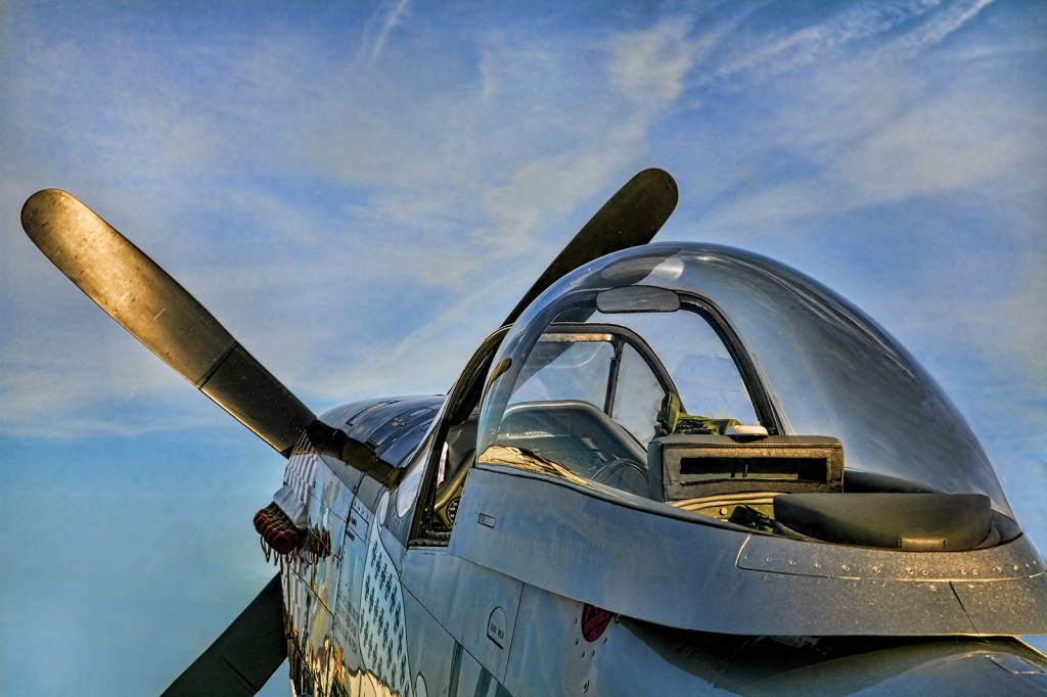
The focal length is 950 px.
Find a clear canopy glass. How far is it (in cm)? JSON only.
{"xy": [725, 368], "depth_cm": 255.9}
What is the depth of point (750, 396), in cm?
246.4
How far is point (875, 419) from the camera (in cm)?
234.0
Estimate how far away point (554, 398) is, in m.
2.83
